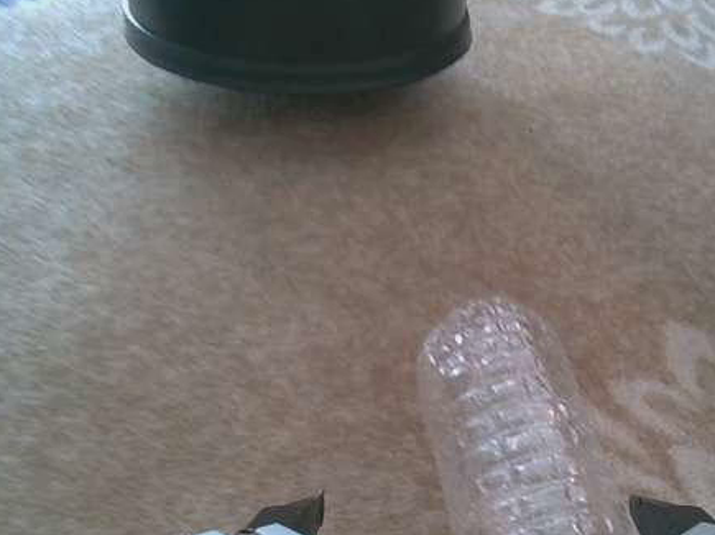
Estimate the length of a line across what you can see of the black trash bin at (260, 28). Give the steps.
Physical size ≈ 21.1 cm
Endpoints: (125, 28), (470, 28)
Size in pixels = 470 − 125 = 345 px
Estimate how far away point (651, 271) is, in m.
0.367
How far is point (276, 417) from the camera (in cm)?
27.1
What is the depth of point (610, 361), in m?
0.318
